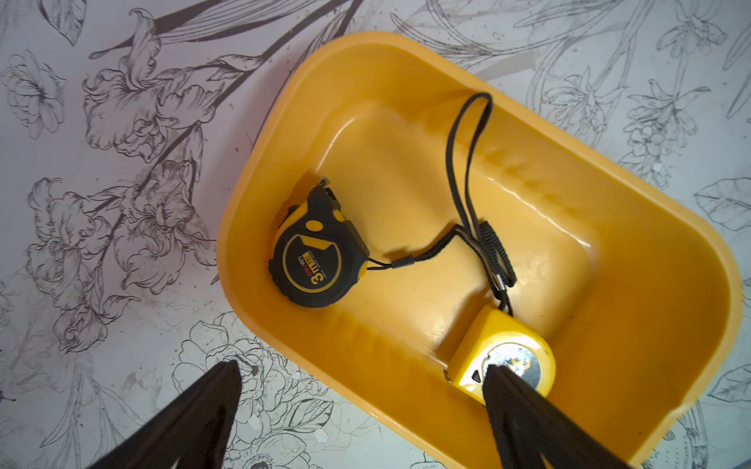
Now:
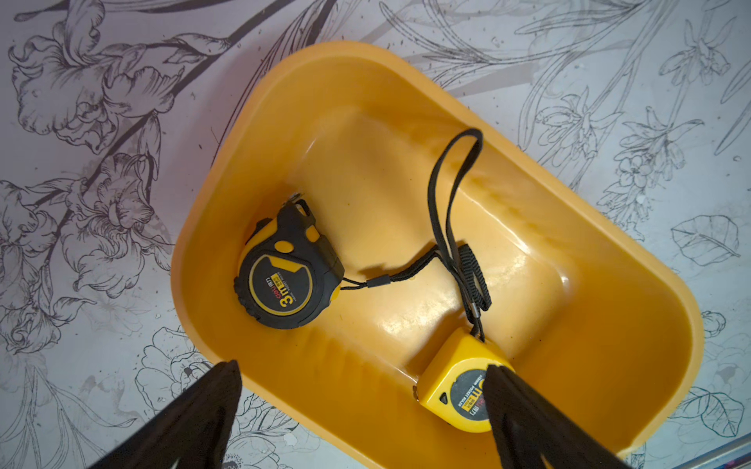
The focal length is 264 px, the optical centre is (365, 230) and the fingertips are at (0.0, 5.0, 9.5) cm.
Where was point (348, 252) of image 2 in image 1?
[373, 237]
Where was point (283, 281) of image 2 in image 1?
[314, 259]
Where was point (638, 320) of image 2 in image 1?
[670, 276]
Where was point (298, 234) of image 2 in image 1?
[327, 214]
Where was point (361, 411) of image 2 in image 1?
[393, 390]
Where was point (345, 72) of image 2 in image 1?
[365, 64]
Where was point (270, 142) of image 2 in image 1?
[302, 130]
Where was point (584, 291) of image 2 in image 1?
[611, 259]
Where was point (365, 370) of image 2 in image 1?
[394, 355]
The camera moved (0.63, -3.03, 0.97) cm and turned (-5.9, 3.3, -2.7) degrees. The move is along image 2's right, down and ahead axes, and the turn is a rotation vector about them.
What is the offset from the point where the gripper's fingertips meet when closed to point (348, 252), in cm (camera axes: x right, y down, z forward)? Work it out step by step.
In image 1: (373, 237)
Lens distortion: small
Corrected for the turn = (373, 237) rotated by (5.9, -3.3, 2.7) degrees = (358, 210)
Parallax in y = 210 - 252 = -42 px
Pixels from centre = 210 - 230 = -20 px
Depth = (focal length * move down - pixels from centre * move ahead) / parallax = (264 * (-3.03) - (-20) * 0.97) / (-42) = (-799.92 - (-19.4)) / (-42) = -780.52 / (-42) = 18.6 cm
Right of the camera = (x - centre x) * depth / focal length = (348 - 365) * 18.6 / 264 = -1.2 cm
Down from the camera = (y - centre y) * depth / focal length = (252 - 230) * 18.6 / 264 = 1.6 cm
Offset = (right, down, depth) - fingertips = (-1.2, 1.6, 18.6) - (0.0, 5.0, 9.5) = (-1.2, -3.4, 9.1) cm
Between the fingers? no
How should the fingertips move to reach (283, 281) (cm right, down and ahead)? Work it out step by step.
In image 1: (314, 259)
Lens distortion: small
Corrected for the turn = (314, 259) rotated by (5.9, -3.3, 2.7) degrees = (298, 229)
Parallax in y = 229 - 281 = -52 px
Pixels from centre = 229 - 230 = -1 px
Depth = (focal length * move down - pixels from centre * move ahead) / parallax = (264 * (-3.03) - (-1) * 0.97) / (-52) = (-799.92 - (-0.97)) / (-52) = -798.95 / (-52) = 15.4 cm
Right of the camera ~ -4.8 cm
Down from the camera ~ 2.8 cm
Offset = (right, down, depth) - fingertips = (-4.8, 2.8, 15.4) - (0.0, 5.0, 9.5) = (-4.8, -2.2, 5.9) cm
Between the fingers? no
